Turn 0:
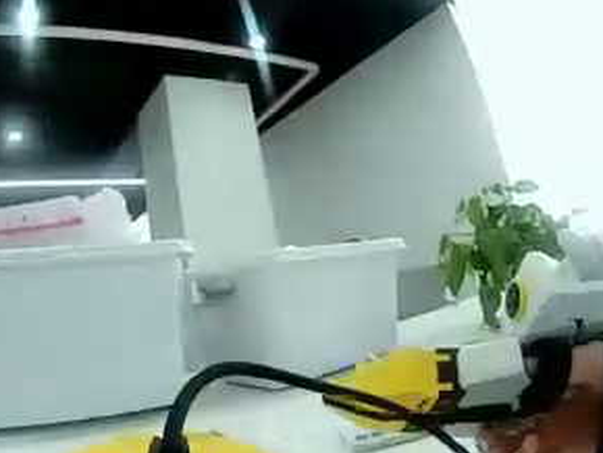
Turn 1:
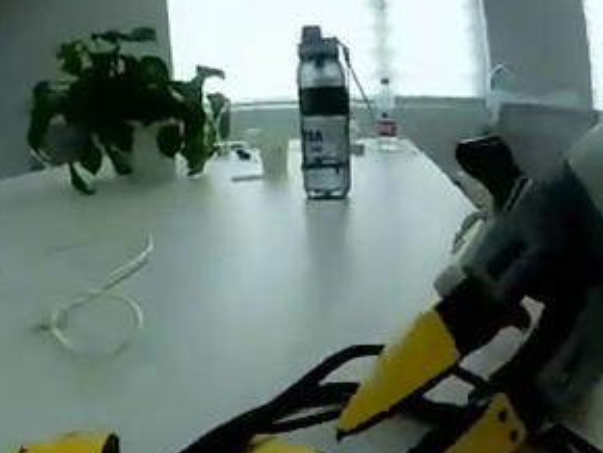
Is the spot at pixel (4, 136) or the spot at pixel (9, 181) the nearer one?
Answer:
the spot at pixel (9, 181)
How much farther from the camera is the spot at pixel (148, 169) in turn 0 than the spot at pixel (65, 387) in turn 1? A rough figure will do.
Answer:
3167 millimeters
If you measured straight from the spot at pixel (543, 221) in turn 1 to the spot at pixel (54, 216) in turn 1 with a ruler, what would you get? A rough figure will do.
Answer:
615 millimeters
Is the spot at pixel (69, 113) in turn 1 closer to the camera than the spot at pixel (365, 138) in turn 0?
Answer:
yes
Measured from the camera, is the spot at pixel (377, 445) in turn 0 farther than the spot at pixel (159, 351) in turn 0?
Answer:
no
